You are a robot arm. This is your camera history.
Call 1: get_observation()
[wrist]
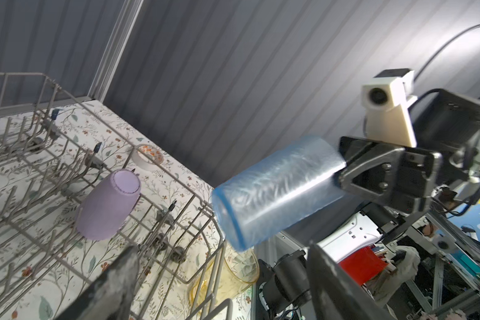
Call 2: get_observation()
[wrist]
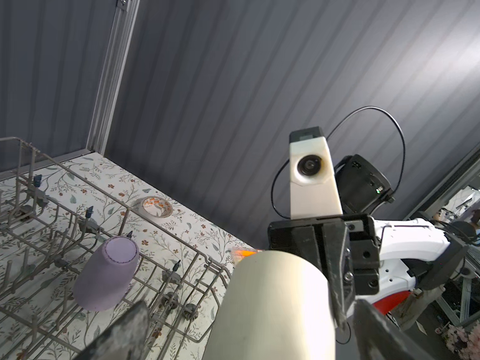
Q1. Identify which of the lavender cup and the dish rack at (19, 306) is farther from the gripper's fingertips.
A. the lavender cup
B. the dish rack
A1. B. the dish rack

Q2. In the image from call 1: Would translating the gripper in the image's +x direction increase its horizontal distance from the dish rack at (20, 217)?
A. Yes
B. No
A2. A. Yes

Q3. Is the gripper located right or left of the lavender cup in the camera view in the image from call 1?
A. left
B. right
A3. B. right

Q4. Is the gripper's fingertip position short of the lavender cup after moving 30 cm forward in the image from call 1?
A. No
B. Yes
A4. A. No

